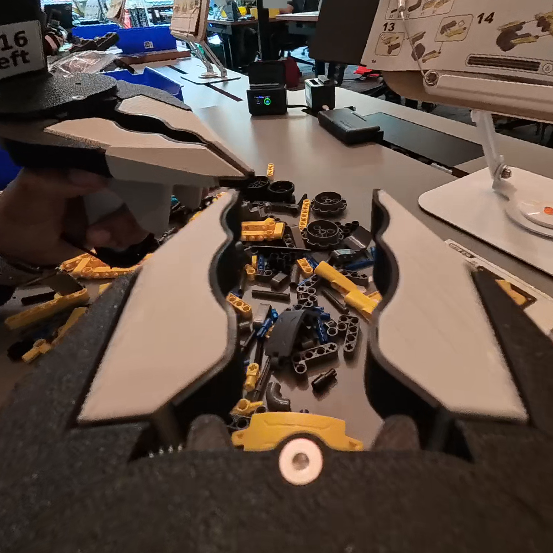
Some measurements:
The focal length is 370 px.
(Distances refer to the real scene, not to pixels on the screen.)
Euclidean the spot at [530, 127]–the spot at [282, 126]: 243 cm
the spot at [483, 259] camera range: 30 cm
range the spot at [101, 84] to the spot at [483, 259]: 31 cm
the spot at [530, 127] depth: 221 cm
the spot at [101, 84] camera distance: 22 cm
